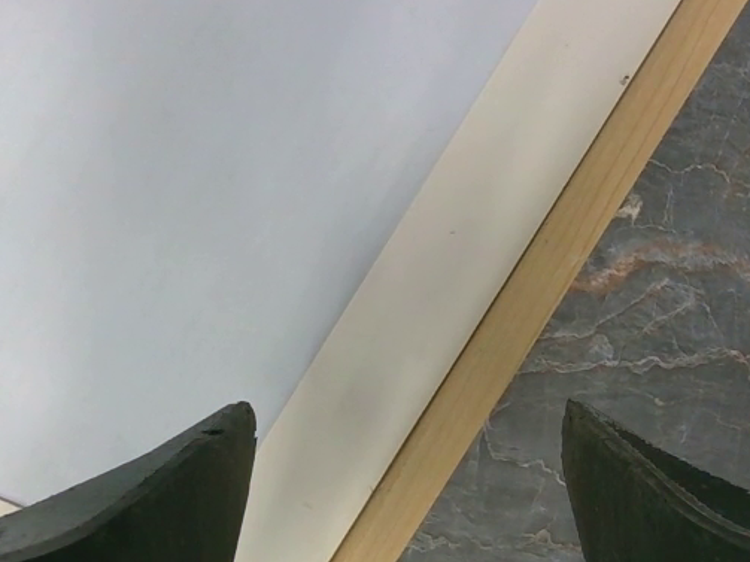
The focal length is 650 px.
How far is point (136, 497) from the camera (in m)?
0.090
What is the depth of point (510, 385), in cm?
21.5
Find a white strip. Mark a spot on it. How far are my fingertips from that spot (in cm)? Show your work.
Where the fingertips would meet: pixel (406, 415), depth ≈ 14.9 cm
White strip: pixel (597, 21), depth ≈ 19.9 cm
Forward = object depth − fingertip depth = 19.9 − 14.9 = 5.0 cm
Right of the fingertips ≈ 5.9 cm
Down from the fingertips ≈ -11.6 cm
Total distance = √(forward² + right² + down²) = √(5.0² + 5.9² + (-11.6)²) = 13.9 cm
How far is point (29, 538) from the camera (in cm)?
7.2
